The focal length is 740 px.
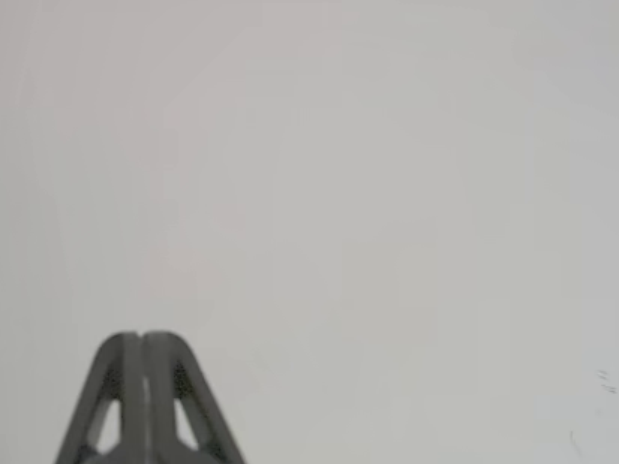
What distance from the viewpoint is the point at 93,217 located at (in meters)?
0.61

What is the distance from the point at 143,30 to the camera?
0.54 meters

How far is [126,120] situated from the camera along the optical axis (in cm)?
56.7

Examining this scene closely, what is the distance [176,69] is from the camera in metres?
0.55

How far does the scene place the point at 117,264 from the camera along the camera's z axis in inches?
24.88

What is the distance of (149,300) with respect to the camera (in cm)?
64.6

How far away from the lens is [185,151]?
1.909ft
